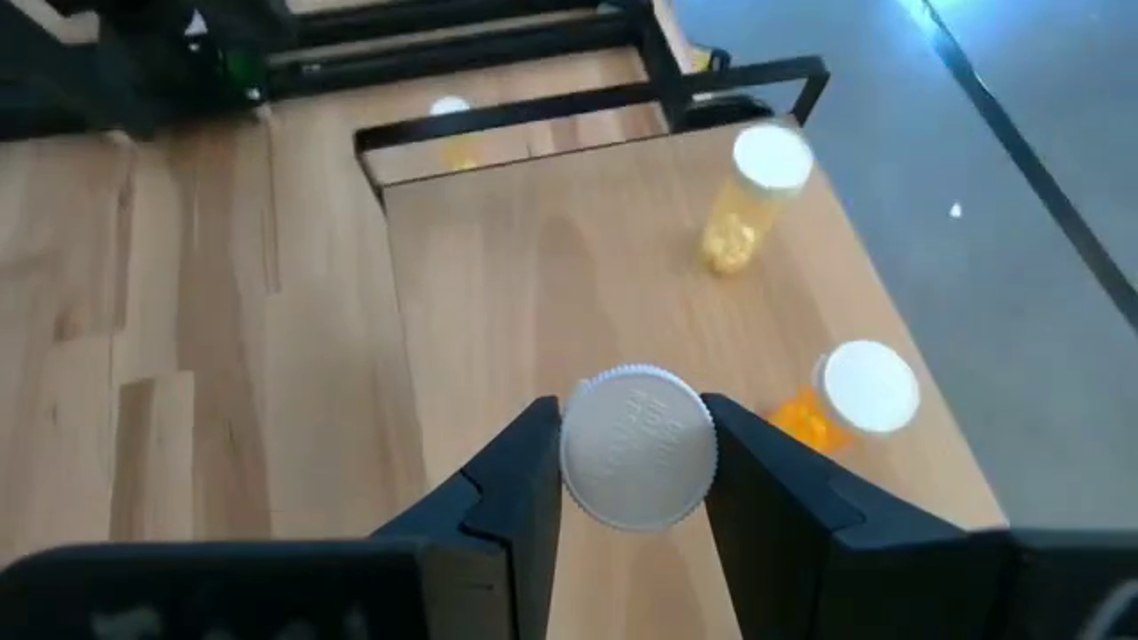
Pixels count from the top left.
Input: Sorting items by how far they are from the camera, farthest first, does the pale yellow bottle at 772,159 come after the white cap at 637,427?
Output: no
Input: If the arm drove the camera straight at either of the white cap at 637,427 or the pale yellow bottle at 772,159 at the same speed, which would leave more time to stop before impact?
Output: the pale yellow bottle
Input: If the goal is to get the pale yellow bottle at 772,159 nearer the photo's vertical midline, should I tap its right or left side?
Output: right
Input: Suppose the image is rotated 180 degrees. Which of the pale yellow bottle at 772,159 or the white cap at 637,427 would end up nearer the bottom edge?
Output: the pale yellow bottle
